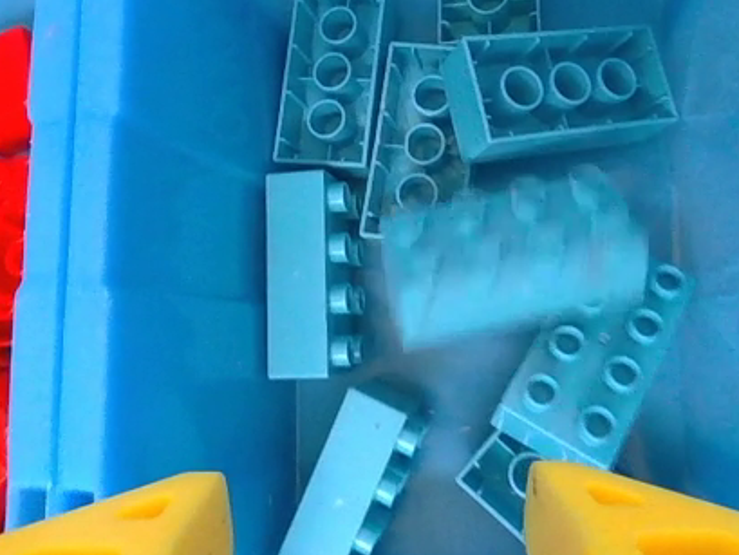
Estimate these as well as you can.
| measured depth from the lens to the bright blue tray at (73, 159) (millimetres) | 149 |
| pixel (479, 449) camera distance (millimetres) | 230 |
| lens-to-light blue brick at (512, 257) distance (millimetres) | 191 |
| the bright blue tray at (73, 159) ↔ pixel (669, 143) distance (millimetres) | 167 |
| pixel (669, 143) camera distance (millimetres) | 211 |
